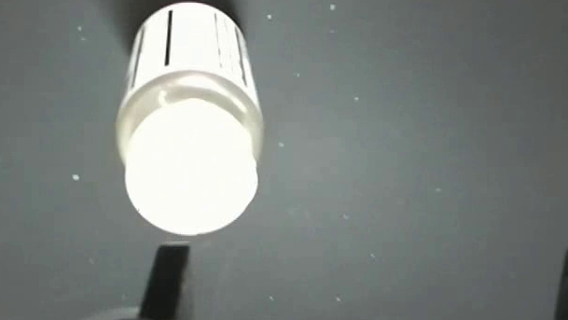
Operator: What's the white-capped cylindrical bottle's width (cm)?
Robot: The white-capped cylindrical bottle is approximately 5 cm in width.
